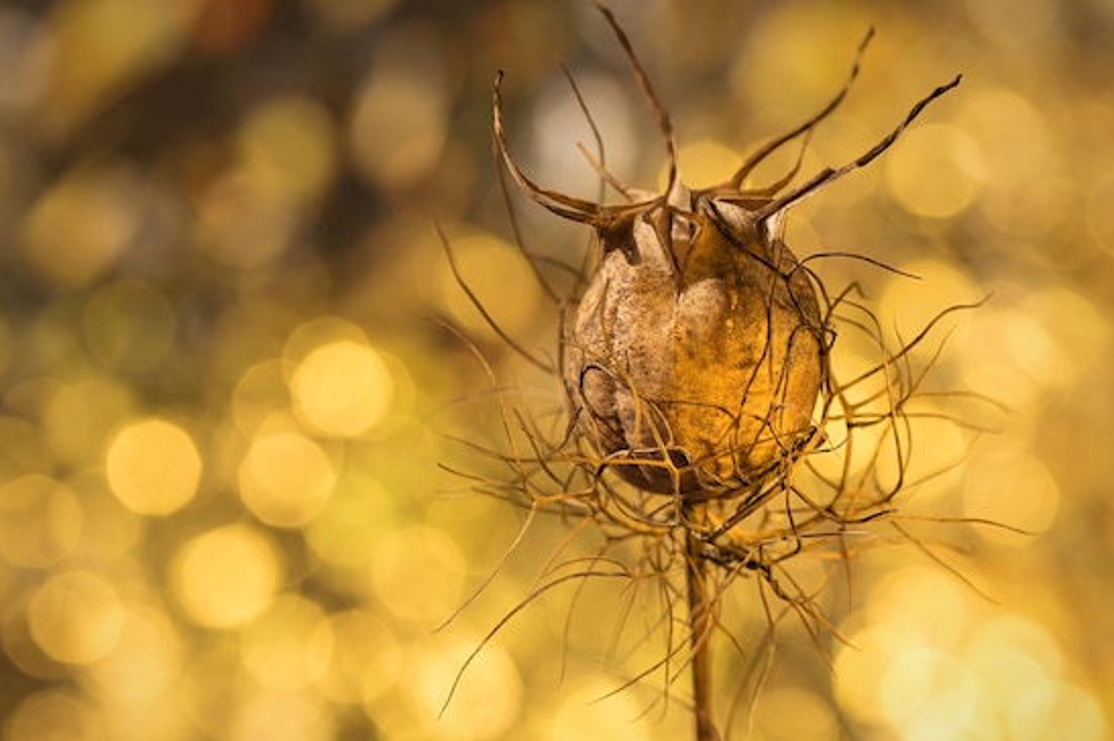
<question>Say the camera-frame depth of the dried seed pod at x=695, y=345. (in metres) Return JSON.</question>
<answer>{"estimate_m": 0.154}</answer>
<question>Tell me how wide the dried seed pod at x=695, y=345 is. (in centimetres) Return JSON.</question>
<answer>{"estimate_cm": 2.1}</answer>
